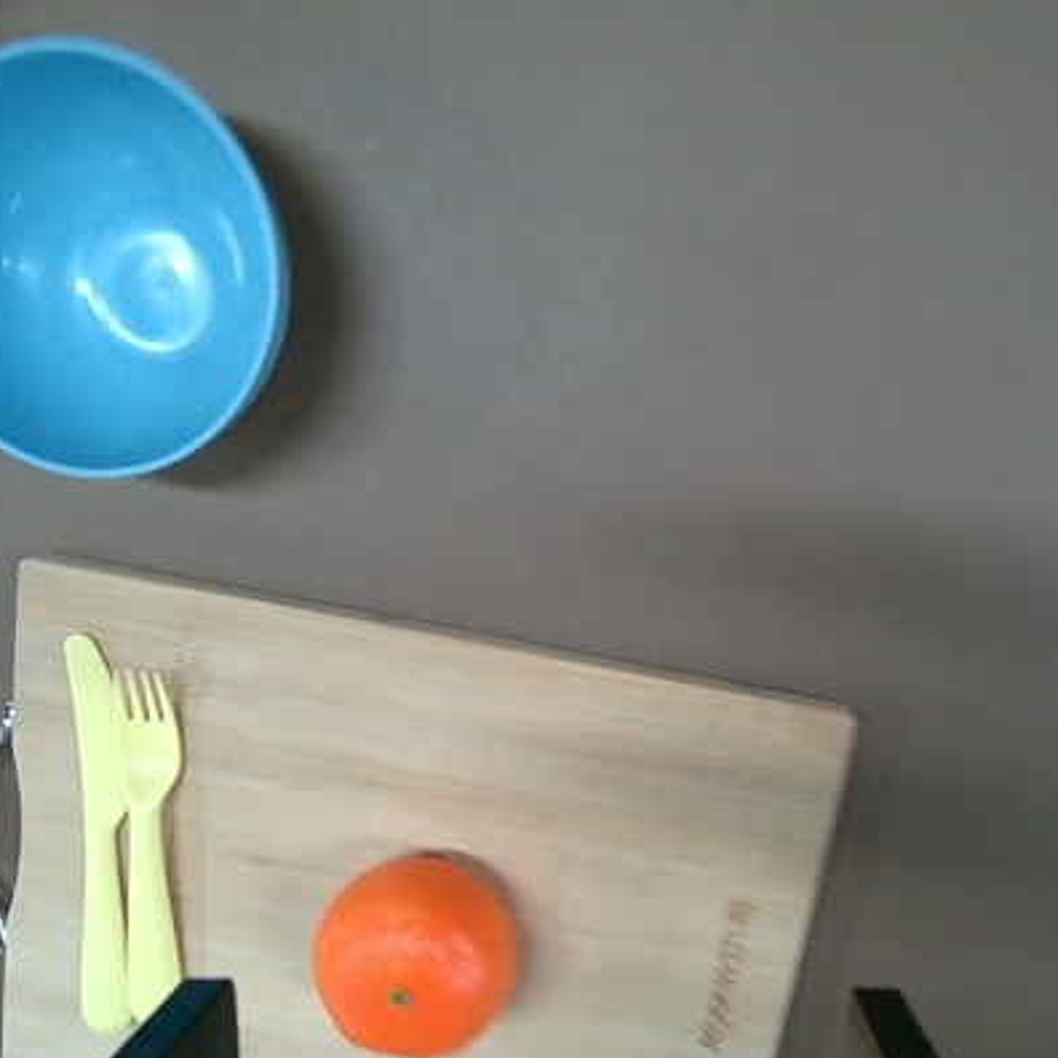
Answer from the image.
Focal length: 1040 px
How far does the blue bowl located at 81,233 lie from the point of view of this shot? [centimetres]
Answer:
It's roughly 36.5 centimetres from the lens.
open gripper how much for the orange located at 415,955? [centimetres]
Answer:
Looks like 7.2 centimetres.
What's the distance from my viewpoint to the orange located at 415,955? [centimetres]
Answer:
It's about 37.2 centimetres away.
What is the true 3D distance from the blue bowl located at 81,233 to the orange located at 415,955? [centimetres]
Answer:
Roughly 28.3 centimetres in a straight line.
